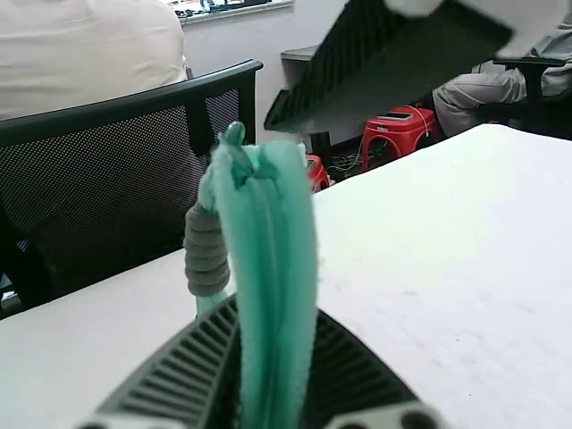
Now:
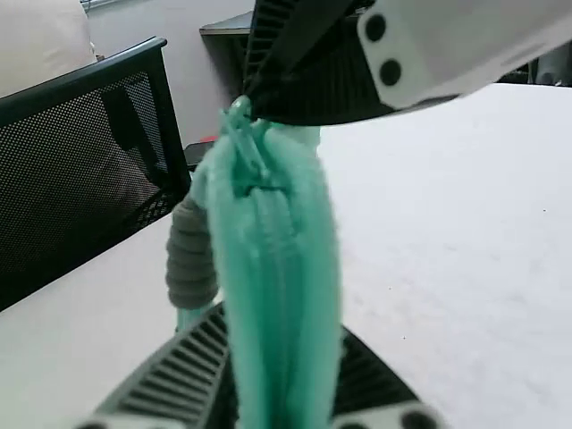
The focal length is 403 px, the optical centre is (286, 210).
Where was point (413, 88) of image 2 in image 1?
moved
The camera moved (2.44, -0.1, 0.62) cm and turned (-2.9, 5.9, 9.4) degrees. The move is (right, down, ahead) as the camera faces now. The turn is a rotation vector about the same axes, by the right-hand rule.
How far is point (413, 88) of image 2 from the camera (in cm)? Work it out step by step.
In image 1: it moved, so can't triangulate
Depth by eye ≈ 9.0 cm
